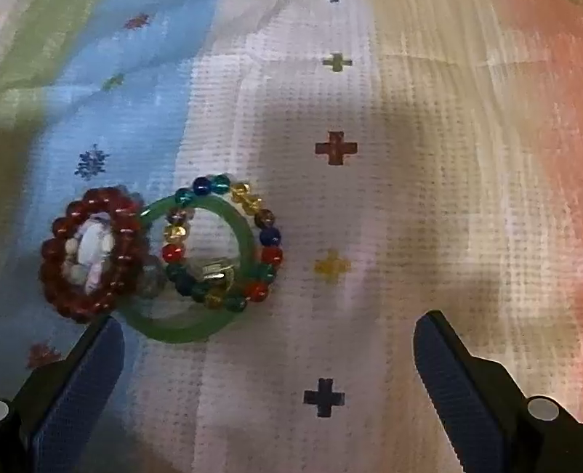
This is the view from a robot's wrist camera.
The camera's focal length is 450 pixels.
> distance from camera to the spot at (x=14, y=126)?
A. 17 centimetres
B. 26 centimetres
B. 26 centimetres
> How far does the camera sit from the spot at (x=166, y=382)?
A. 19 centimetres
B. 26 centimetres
A. 19 centimetres
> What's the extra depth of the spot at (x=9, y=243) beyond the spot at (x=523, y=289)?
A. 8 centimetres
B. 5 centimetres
B. 5 centimetres
